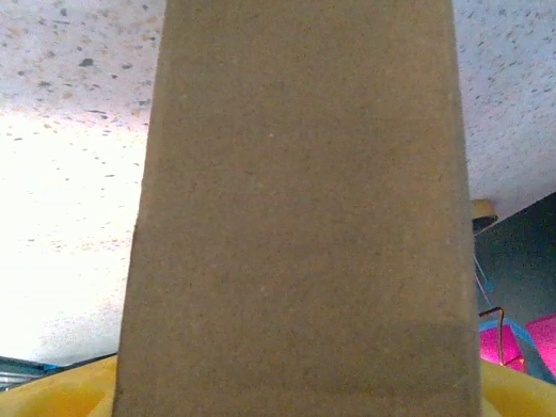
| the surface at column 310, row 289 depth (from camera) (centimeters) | 6 |
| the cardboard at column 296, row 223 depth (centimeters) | 6 |
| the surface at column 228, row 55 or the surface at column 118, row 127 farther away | surface at column 118, row 127 |
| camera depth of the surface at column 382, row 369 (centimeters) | 6 |
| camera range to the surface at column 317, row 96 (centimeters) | 7 |
